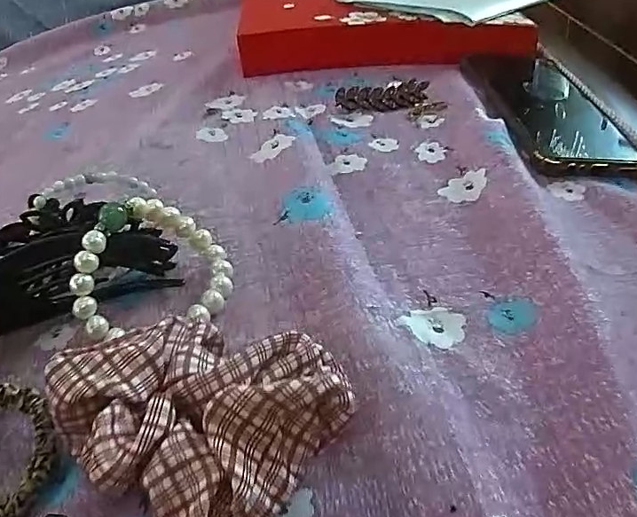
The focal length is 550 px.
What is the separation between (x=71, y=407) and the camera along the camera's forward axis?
0.15 m

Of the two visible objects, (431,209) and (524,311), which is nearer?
(524,311)

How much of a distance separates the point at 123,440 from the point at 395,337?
0.10 m

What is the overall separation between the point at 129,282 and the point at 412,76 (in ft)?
0.85

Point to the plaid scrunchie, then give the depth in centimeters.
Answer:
(197, 416), 15.7 centimeters

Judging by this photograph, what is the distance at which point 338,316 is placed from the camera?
0.20m

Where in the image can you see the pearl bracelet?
[152, 257]

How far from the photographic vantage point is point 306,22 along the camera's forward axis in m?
0.40

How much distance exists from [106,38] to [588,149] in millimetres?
517

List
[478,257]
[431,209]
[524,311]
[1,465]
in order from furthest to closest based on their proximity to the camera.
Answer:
1. [431,209]
2. [478,257]
3. [524,311]
4. [1,465]

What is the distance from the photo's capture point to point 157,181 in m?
0.30

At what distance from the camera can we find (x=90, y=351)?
164 mm

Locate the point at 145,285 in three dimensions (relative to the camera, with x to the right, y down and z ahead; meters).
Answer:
(-0.075, 0.010, 0.230)

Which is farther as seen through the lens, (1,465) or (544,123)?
(544,123)

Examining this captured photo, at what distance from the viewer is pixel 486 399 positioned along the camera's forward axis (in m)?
0.18

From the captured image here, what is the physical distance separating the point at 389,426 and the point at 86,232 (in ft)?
0.47

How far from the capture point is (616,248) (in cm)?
23.7

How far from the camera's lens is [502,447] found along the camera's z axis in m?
0.16

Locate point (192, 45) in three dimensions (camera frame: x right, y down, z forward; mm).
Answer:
(-114, -209, 489)
